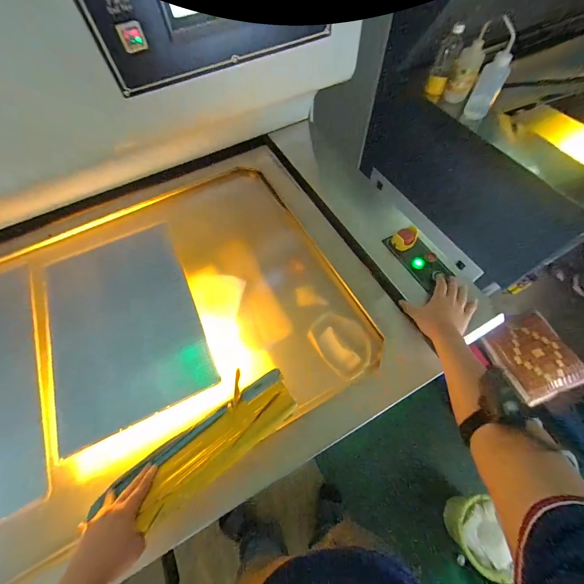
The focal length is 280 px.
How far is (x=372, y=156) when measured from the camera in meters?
1.40

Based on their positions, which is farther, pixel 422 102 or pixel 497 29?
pixel 422 102

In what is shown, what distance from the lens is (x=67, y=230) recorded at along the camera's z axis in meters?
0.84

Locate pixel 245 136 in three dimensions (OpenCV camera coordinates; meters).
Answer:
(-0.168, -0.556, 0.995)

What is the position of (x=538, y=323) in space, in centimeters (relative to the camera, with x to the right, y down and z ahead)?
(105.0, 13.5, 117.9)

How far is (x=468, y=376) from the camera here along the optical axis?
1.515 feet

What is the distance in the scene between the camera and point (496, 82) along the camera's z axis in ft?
2.82

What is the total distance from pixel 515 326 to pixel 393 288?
2.767ft

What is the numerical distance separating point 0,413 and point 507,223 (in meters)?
1.88

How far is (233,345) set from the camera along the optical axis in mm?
920

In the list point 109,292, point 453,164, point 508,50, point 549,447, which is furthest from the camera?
point 453,164

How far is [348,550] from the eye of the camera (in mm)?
407

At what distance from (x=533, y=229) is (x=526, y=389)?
600 mm

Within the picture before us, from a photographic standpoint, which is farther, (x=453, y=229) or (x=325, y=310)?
(x=453, y=229)

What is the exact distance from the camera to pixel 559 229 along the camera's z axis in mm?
848

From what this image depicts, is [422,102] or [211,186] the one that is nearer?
[211,186]

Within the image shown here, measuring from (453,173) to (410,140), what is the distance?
0.823ft

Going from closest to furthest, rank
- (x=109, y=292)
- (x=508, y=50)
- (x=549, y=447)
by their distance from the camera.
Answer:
(x=549, y=447), (x=109, y=292), (x=508, y=50)

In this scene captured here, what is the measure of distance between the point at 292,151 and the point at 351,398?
0.91 m

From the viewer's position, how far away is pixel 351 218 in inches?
63.50

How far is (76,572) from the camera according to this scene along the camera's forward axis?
1.179 ft

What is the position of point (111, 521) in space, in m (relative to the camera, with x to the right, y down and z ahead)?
(-0.266, 0.338, 0.408)

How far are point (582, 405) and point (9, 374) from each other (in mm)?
2388
